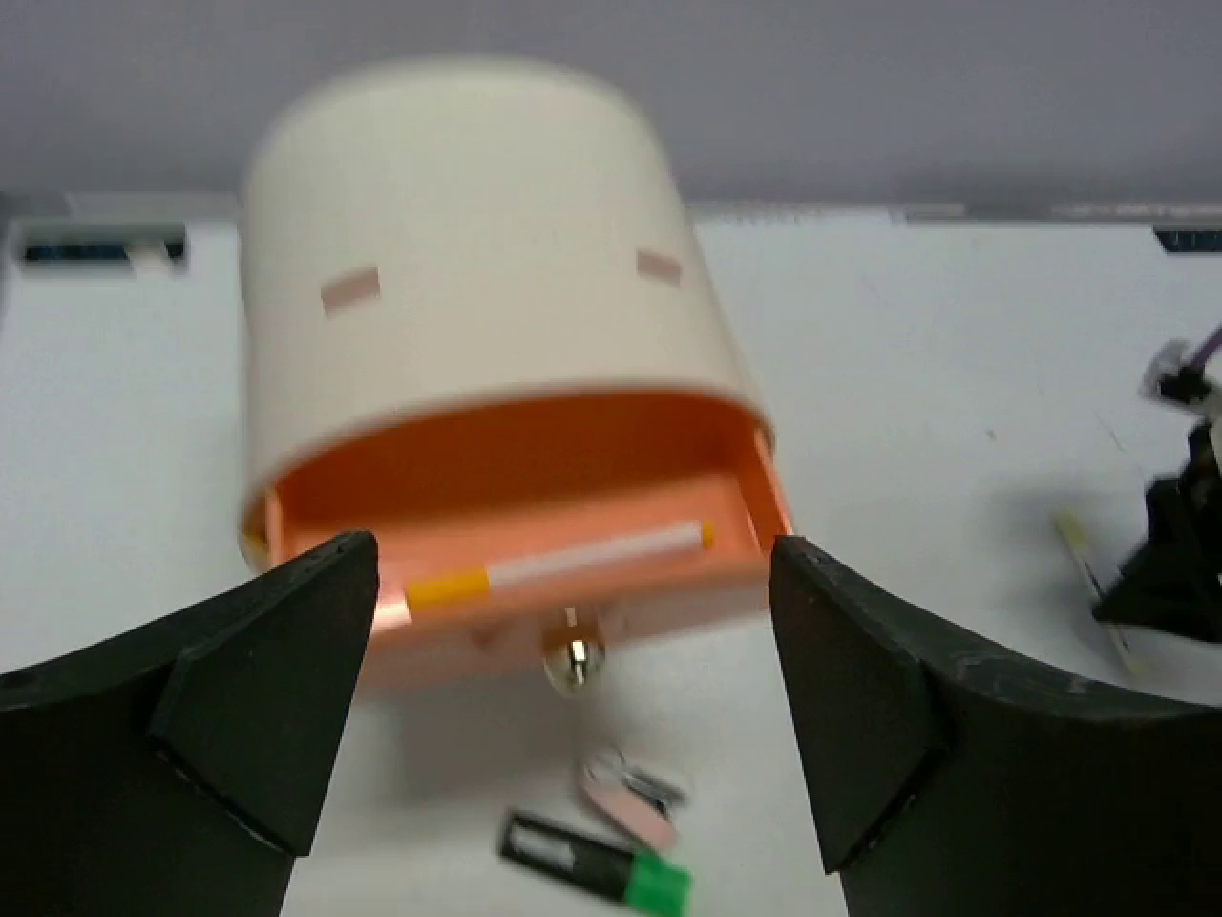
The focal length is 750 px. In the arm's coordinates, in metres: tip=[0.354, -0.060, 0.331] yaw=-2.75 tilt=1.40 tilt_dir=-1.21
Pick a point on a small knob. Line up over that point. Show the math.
Small knob: at (569, 661)
Going straight down, the gripper lands at: (492, 764)
Error right in the image ≈ 0.014 m
Error up in the image ≈ 0.006 m
Image right, in the arm's axes = (cos(yaw), sin(yaw)) = (cos(-2.75), sin(-2.75)) = (-0.924, -0.382)
Image up, in the arm's axes = (-sin(yaw), cos(yaw)) = (0.382, -0.924)
Move = error right × image right + error up × image up = 0.014 × (-0.924, -0.382) + 0.006 × (0.382, -0.924) = (-0.011, -0.011) m
Target = tip + move = (0.354, -0.060) + (-0.011, -0.011) = (0.343, -0.071) m
Length of the move = √((-0.011)² + (-0.011)²) = 0.016 m
Lined up already (within 0.02 m)? 0.016 < 0.02, so yes
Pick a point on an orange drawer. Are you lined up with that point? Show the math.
Orange drawer: at (516, 478)
Going straight down, the gripper lands at: (492, 764)
Error right in the image ≈ -0.006 m (as if seen from straight overhead; perspective puts the point's pixel right of the landing spot)
Error up in the image ≈ 0.088 m
Image right, in the arm's axes = (cos(yaw), sin(yaw)) = (cos(-2.75), sin(-2.75)) = (-0.924, -0.382)
Image up, in the arm's axes = (-sin(yaw), cos(yaw)) = (0.382, -0.924)
Move = error right × image right + error up × image up = -0.006 × (-0.924, -0.382) + 0.088 × (0.382, -0.924) = (0.039, -0.079) m
Target = tip + move = (0.354, -0.060) + (0.039, -0.079) = (0.393, -0.139) m
Length of the move = √(0.039² + (-0.079)²) = 0.088 m
Lined up (within 0.02 m)? 0.088 ≥ 0.02, so no
